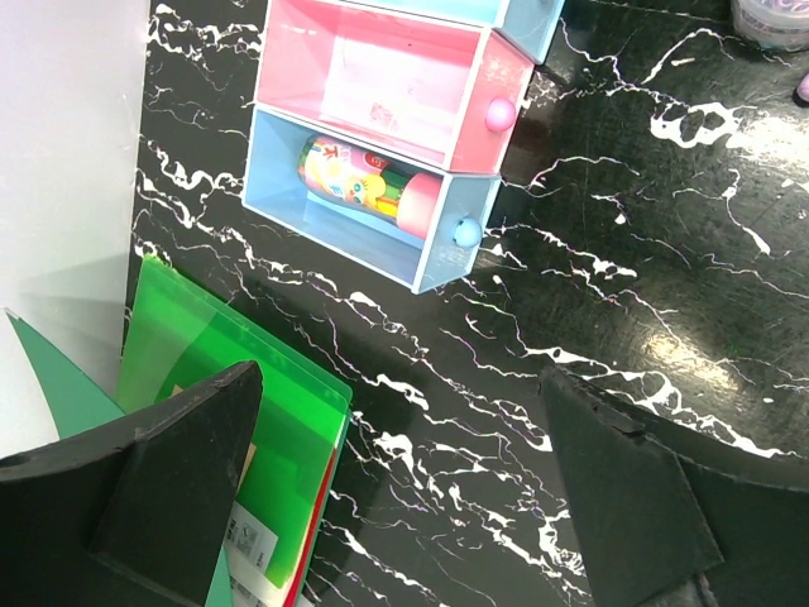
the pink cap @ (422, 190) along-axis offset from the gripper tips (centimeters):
19
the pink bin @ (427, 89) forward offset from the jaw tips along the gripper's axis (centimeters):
26
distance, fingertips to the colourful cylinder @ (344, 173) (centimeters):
24
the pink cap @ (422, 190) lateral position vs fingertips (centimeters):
1 to the right
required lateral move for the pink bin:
right
